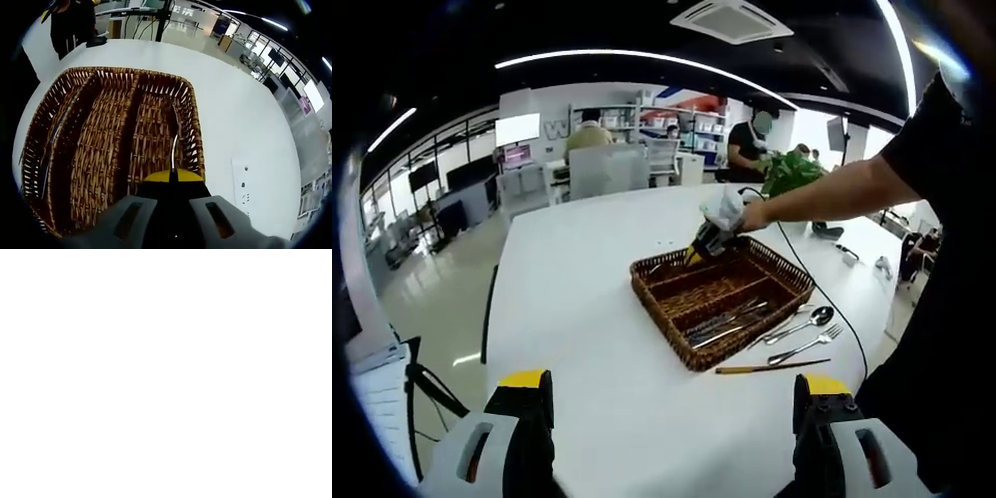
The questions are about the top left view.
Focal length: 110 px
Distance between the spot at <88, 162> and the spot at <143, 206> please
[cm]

about 10.7 cm

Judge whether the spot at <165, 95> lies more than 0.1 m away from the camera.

yes

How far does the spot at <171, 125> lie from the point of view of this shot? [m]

about 0.164 m

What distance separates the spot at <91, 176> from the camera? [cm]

about 9.6 cm

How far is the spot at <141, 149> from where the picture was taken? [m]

about 0.135 m

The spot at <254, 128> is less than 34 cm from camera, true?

yes

